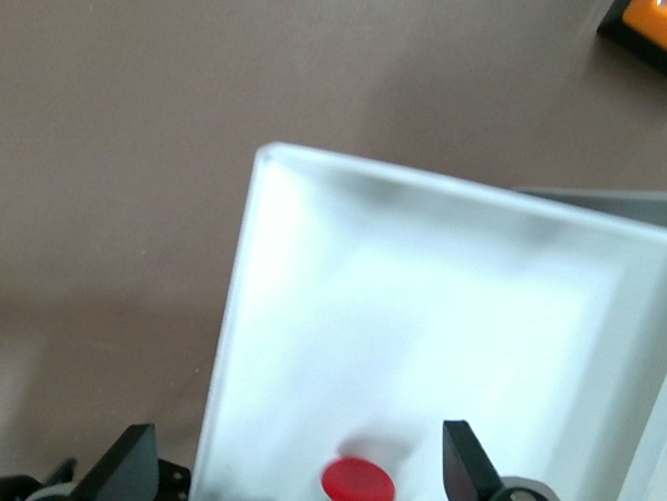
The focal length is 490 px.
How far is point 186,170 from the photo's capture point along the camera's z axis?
1.269 feet

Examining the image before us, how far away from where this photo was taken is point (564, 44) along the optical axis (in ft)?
1.229

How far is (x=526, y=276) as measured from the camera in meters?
0.227

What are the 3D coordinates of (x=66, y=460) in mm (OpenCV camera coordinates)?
(-240, 188, 432)

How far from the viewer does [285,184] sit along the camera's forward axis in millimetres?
209

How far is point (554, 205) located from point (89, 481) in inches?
8.02

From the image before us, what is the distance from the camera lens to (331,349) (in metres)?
0.232

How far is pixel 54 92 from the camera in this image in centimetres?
37.3

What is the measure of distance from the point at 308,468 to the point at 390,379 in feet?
0.213

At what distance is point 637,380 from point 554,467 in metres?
0.062

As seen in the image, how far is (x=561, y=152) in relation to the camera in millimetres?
390

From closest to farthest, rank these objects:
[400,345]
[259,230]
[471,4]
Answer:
[259,230], [400,345], [471,4]

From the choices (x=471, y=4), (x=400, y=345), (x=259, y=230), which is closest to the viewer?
(x=259, y=230)

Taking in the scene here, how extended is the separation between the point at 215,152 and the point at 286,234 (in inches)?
7.77

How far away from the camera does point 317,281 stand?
0.728ft

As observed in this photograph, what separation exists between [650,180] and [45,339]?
1.708ft

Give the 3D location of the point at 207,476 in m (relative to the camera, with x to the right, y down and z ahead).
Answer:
(-0.063, 0.113, 0.241)

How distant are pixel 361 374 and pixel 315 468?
59mm

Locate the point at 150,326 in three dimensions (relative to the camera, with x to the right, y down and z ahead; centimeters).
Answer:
(-15.5, 6.4, 41.0)

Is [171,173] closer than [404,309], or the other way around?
[404,309]

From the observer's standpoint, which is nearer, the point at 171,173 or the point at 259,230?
the point at 259,230

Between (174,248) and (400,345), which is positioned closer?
(400,345)

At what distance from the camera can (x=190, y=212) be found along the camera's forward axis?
1.289 ft
